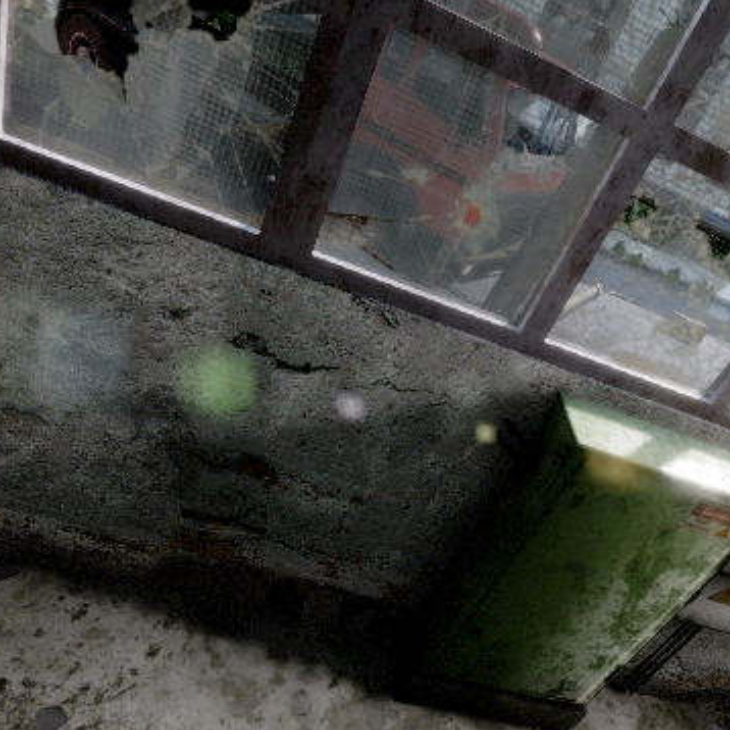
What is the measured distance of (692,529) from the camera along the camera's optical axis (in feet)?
11.5

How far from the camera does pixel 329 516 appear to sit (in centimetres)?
418

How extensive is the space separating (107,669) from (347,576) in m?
1.57

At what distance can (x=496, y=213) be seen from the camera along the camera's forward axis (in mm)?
8390

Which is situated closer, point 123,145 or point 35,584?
point 35,584

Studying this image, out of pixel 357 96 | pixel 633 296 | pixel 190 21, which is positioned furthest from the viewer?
pixel 633 296

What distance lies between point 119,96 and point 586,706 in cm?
1174

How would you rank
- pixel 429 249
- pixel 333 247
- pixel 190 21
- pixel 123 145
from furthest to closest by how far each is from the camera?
pixel 190 21
pixel 123 145
pixel 333 247
pixel 429 249

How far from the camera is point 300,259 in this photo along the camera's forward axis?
3.33 metres

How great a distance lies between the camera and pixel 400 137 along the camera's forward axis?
8590 millimetres

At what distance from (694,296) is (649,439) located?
16194 millimetres

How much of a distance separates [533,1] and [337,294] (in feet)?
79.3

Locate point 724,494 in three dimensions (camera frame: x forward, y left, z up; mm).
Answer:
(3325, -1962, -706)

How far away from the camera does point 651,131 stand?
293 centimetres

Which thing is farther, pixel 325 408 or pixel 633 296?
pixel 633 296

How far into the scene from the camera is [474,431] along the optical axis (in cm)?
378

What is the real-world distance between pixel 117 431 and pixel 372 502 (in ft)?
5.09

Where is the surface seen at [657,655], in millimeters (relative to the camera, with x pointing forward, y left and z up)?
(4884, -2370, -2353)

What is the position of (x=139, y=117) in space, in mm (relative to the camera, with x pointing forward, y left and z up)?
(11344, 3558, 3930)

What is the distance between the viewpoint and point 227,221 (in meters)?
3.27

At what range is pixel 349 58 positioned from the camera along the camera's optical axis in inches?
113

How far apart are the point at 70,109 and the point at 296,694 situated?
34.4ft

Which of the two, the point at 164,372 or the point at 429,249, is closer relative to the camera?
the point at 164,372
